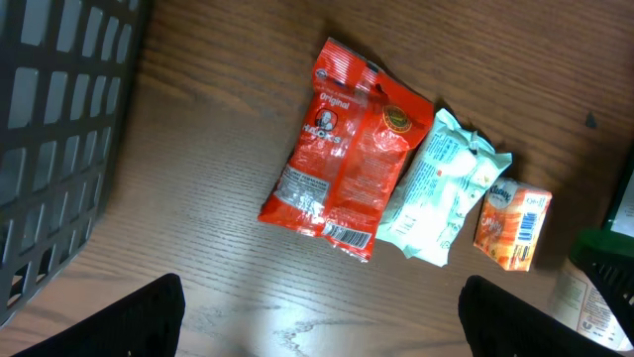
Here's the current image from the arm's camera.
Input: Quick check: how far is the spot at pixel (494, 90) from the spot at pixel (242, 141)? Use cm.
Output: 23.7 cm
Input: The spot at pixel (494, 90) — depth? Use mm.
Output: 296 mm
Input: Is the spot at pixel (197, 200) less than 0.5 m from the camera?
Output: yep
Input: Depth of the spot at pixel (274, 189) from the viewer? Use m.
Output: 0.282 m
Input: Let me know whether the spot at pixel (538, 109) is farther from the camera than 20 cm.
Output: yep
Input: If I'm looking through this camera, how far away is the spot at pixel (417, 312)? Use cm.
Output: 34.2 cm
